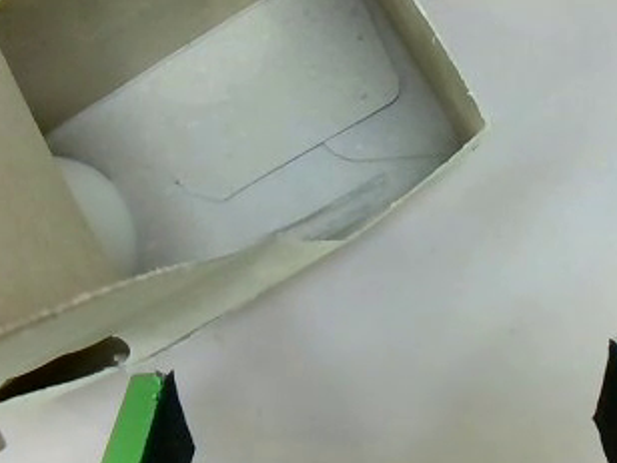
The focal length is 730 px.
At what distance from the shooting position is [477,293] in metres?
0.232

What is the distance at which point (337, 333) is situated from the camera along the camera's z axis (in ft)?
0.792

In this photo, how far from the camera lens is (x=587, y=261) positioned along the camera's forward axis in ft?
0.739

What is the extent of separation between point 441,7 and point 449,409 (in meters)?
0.135

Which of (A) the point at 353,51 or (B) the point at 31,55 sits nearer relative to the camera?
(B) the point at 31,55

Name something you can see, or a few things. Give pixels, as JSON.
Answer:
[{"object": "carrier", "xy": [383, 7]}]

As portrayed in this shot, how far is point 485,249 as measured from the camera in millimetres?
232

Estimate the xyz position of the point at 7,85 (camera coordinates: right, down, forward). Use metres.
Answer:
(-0.079, -0.037, 0.176)

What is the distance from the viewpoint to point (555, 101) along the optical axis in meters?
0.227

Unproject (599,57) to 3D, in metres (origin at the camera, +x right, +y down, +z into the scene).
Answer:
(0.097, -0.058, 0.224)

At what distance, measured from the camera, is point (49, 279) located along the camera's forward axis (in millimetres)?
143

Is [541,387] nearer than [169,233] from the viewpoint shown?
Yes

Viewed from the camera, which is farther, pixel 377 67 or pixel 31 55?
pixel 377 67

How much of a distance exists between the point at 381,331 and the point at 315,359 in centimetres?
2.4

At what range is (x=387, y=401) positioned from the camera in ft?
0.780

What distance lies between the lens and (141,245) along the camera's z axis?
0.839 ft

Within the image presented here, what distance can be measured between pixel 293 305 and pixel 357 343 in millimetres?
25

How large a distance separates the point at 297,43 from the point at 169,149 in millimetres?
59
